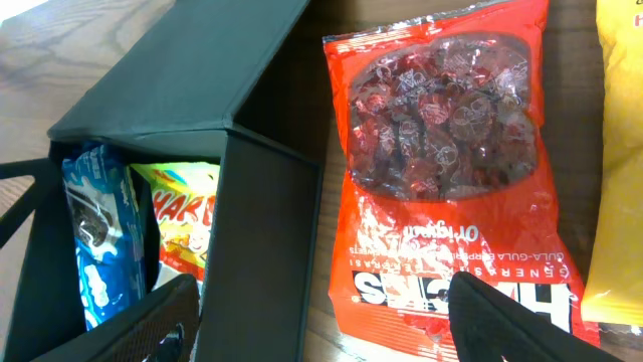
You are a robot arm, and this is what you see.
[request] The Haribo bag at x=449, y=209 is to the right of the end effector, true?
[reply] yep
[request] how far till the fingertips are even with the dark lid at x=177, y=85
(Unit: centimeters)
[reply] 12.6
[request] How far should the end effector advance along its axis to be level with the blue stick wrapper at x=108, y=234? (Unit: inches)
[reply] 4.6
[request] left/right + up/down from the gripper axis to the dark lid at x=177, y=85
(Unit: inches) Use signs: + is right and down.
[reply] -3.3, -1.6
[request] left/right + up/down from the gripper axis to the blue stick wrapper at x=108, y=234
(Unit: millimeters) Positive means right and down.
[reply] -149, 58
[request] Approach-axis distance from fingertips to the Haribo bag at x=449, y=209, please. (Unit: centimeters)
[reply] 4.9
